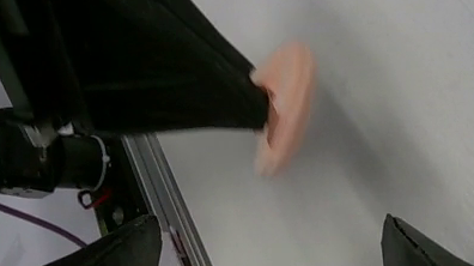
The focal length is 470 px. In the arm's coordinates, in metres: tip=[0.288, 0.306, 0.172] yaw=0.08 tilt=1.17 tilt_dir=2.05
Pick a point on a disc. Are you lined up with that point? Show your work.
Disc: at (287, 102)
Going straight down, the gripper lands at: (469, 231)
Gap right in the image ≈ -0.007 m
Gap up in the image ≈ 0.045 m
Image right, in the arm's axes = (cos(yaw), sin(yaw)) = (cos(0.08), sin(0.08)) = (0.997, 0.080)
Image up, in the arm's axes = (-sin(yaw), cos(yaw)) = (-0.080, 0.997)
Move = gap right * image right + gap up * image up = -0.007 * (0.997, 0.080) + 0.045 * (-0.080, 0.997) = (-0.011, 0.044) m
New position = tip + move = (0.288, 0.306) + (-0.011, 0.044) = (0.277, 0.350) m
Distance to move = sqrt((-0.011)^2 + 0.044^2) = 0.045 m
Lined up (within 0.02 m)? 0.045 >= 0.02, so no
